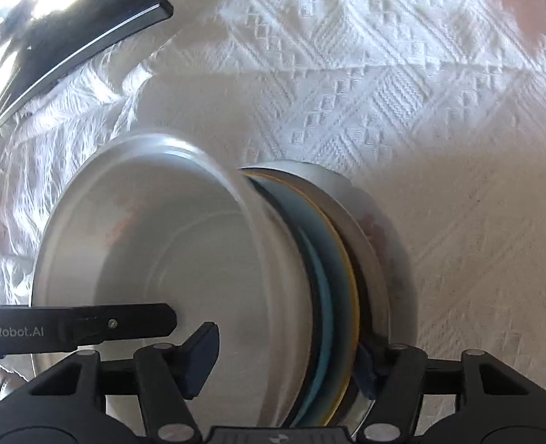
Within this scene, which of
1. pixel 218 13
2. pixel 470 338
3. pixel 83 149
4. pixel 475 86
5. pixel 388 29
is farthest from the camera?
pixel 83 149

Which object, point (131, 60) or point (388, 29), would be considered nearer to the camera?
point (388, 29)

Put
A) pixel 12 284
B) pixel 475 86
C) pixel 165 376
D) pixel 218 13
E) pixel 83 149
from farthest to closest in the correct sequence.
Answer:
1. pixel 12 284
2. pixel 83 149
3. pixel 218 13
4. pixel 475 86
5. pixel 165 376

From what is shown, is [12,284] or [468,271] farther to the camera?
[12,284]

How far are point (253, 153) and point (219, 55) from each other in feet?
0.31

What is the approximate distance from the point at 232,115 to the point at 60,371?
248 millimetres

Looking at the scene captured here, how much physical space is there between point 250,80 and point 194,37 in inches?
2.80

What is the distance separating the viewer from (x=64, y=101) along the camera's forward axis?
34.8 cm

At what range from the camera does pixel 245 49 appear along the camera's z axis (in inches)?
10.52

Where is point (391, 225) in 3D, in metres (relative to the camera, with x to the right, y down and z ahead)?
(0.073, 0.002, 0.209)

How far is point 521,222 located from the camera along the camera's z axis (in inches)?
6.64

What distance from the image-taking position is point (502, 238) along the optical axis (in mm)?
173

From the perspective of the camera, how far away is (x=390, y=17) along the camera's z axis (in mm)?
221

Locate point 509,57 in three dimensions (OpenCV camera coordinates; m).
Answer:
(0.163, -0.119, 0.184)

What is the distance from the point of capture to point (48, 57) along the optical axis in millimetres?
331

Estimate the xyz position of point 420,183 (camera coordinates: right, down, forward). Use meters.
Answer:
(0.092, -0.025, 0.206)

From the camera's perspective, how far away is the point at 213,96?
0.28m

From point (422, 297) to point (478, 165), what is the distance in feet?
0.29

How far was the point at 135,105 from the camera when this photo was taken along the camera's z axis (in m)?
0.29

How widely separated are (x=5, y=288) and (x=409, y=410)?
2.211ft

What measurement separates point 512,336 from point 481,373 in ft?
0.40

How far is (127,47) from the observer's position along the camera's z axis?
0.29 metres

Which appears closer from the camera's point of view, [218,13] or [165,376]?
[165,376]
